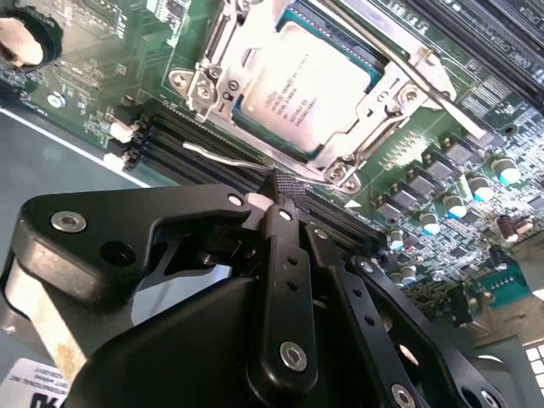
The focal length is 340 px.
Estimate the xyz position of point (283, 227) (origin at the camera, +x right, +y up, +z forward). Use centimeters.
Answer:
(0.4, -0.8, 11.6)

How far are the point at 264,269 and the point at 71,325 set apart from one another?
44 millimetres

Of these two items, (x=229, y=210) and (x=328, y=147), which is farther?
(x=328, y=147)

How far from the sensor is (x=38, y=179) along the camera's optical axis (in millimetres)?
157

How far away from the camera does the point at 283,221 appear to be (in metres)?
0.120

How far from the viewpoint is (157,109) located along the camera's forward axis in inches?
6.00

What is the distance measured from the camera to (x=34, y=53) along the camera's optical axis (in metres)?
0.144

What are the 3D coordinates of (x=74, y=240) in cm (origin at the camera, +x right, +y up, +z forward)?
(-3.8, -0.7, 6.5)

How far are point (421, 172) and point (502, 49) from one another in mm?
54

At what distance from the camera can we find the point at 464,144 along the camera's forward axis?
0.446ft

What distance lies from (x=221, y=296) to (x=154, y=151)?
0.115 meters

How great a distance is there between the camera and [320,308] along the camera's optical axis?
0.295 feet

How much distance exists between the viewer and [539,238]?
6.42 inches

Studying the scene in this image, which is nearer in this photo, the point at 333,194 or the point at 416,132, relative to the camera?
the point at 416,132

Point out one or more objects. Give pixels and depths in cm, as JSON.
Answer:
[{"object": "thin silver lever", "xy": [212, 155], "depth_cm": 16.6}, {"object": "cpu cover", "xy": [388, 92], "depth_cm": 12.6}]

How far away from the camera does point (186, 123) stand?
0.157 metres

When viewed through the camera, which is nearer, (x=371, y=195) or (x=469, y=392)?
(x=469, y=392)

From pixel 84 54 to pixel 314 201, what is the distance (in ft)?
0.408
